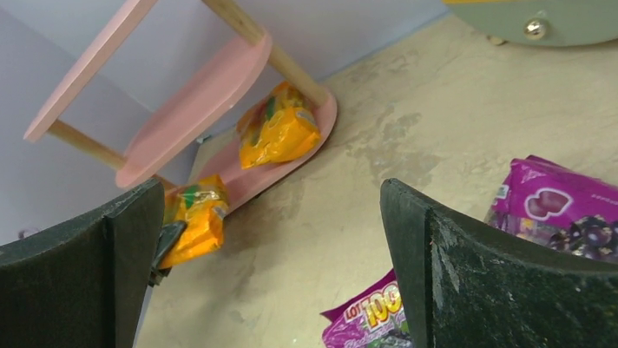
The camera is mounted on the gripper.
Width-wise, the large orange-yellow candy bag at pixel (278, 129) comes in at 13.2cm.
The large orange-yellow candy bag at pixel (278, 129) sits 58.6cm from the camera.
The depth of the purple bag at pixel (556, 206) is 28.2cm.
